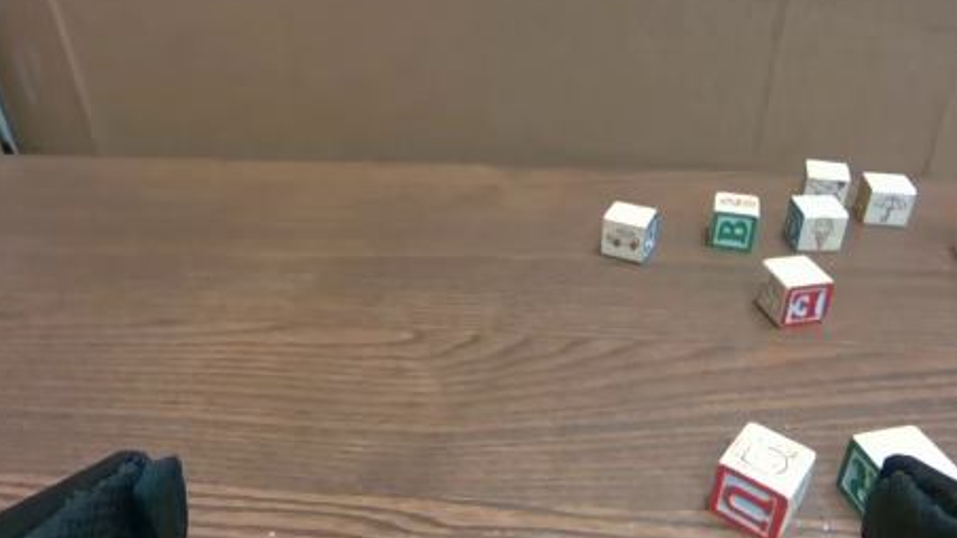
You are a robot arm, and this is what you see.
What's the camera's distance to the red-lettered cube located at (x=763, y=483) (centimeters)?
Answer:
Roughly 27.0 cm.
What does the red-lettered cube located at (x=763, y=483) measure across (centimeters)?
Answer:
That'd be about 3.5 cm.
